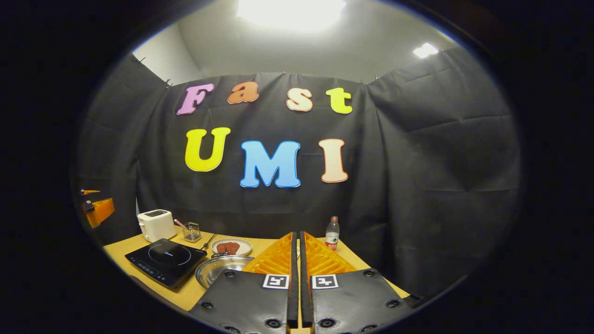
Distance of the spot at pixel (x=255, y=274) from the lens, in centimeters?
Somewhere near 6.4 centimeters.
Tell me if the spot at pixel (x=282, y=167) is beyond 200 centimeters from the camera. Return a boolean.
False
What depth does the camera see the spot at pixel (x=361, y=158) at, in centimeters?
92.9 centimeters from the camera.
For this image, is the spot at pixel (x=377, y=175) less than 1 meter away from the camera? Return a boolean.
True
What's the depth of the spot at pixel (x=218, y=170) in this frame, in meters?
Maybe 0.833 meters.
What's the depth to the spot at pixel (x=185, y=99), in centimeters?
The depth is 83.4 centimeters.
